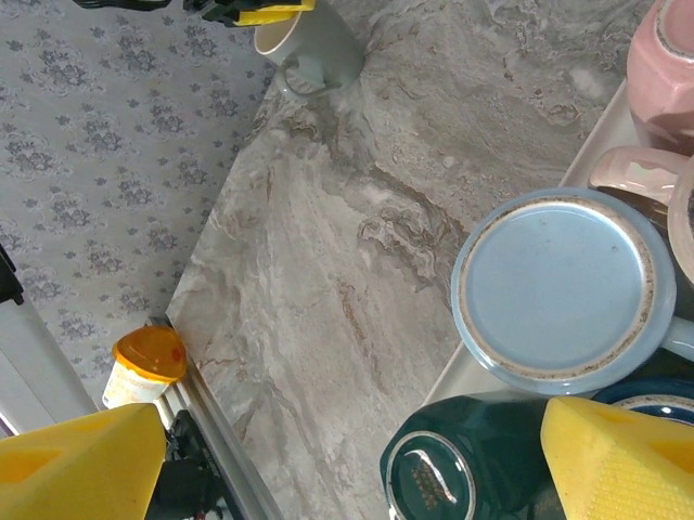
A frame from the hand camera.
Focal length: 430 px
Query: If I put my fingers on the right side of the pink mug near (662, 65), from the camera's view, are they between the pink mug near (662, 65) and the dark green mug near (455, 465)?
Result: No
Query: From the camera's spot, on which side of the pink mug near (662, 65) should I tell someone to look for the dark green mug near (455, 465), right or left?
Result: Left
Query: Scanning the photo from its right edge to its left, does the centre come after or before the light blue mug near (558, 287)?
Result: After
